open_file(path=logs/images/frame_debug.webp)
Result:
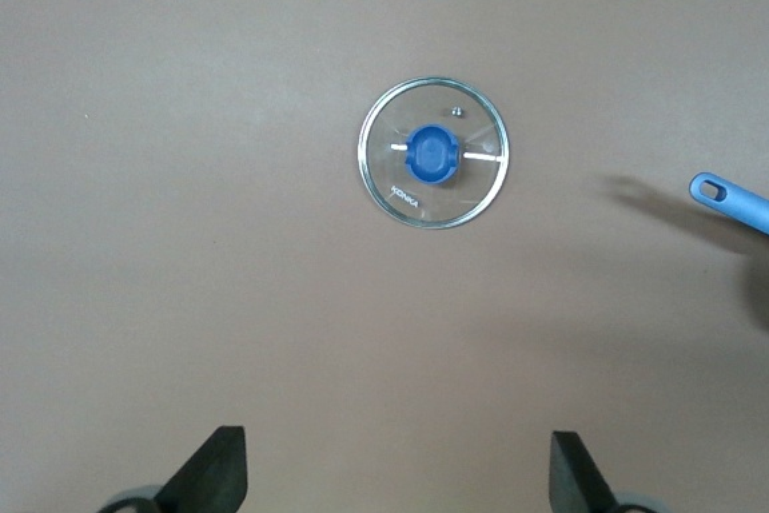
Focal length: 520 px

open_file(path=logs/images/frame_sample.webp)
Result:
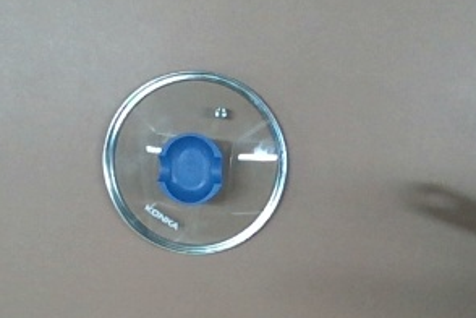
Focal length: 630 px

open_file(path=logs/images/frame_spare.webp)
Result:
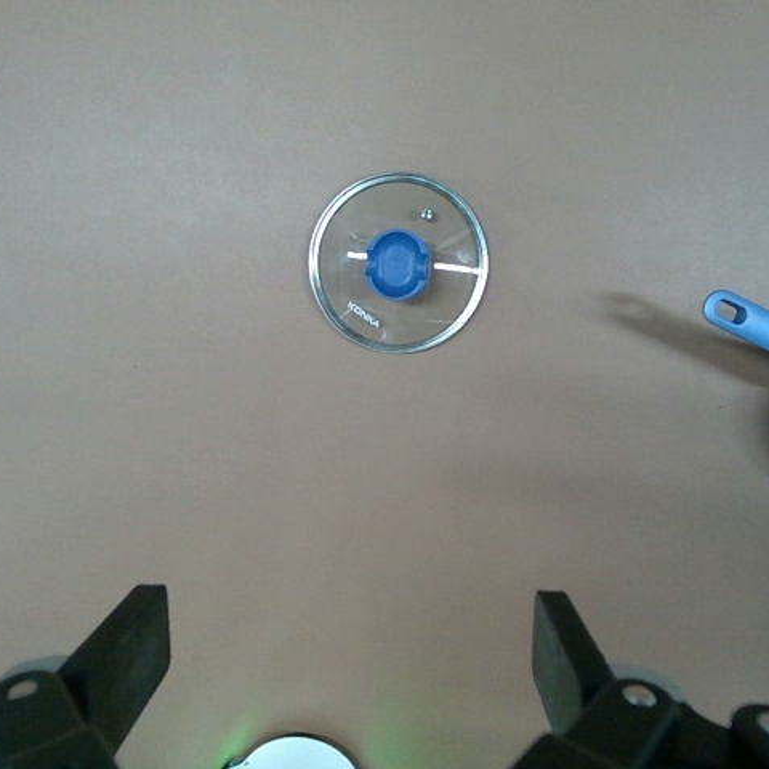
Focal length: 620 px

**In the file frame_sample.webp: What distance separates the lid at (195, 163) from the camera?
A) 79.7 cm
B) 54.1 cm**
B)

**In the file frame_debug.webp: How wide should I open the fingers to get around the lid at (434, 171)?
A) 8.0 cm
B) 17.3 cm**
B)

